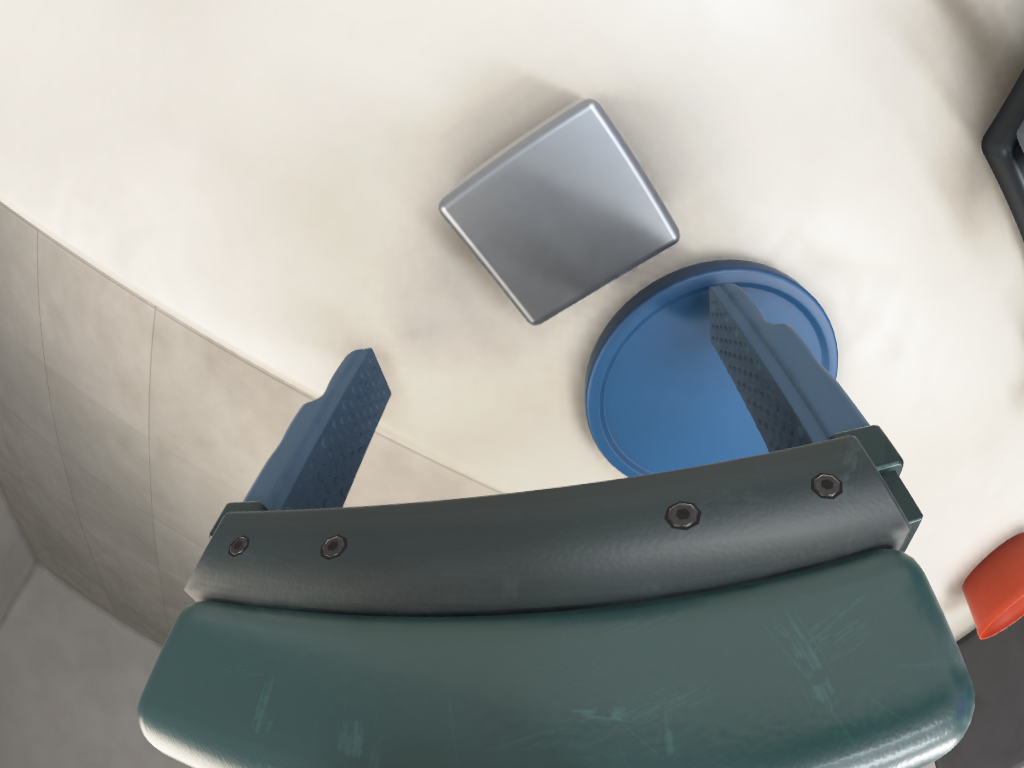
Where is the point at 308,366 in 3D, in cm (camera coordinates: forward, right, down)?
(18.3, -8.3, -0.7)

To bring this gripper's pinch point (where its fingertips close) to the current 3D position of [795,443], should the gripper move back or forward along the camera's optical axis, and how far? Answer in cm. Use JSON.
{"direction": "back", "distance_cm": 6.8}

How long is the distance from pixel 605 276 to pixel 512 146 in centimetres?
4.2

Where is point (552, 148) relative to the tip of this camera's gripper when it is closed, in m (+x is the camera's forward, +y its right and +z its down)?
(-0.046, 0.001, -0.044)

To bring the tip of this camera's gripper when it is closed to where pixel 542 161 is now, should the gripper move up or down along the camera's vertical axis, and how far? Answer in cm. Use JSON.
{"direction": "up", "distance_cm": 4.1}

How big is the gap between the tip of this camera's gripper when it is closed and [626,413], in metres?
0.049

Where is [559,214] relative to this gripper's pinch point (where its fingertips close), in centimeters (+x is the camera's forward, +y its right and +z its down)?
(-3.7, 0.3, -2.9)

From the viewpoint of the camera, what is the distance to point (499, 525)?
63mm

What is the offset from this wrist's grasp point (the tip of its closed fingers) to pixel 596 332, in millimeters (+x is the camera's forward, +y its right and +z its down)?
(15, 21, -5)

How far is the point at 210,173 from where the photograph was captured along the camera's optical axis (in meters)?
0.138

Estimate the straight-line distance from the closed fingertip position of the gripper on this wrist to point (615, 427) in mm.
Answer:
52

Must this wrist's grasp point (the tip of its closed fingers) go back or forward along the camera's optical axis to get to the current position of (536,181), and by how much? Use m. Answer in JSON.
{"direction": "back", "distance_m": 0.041}

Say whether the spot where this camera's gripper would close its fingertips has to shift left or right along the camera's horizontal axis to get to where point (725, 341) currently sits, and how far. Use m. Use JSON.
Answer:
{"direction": "right", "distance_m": 0.052}

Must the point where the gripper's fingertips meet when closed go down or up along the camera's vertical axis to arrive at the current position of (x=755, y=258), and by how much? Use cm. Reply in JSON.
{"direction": "up", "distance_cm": 3.0}

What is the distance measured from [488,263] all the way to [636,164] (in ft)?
0.153

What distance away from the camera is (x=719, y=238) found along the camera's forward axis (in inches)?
5.65

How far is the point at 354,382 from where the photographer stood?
0.141m

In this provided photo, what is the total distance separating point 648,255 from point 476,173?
0.050m

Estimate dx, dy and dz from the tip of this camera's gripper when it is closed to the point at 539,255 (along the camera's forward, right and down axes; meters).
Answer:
(-0.030, -0.002, -0.020)

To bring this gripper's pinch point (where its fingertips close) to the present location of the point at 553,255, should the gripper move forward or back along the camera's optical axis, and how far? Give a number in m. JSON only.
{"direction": "back", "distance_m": 0.030}
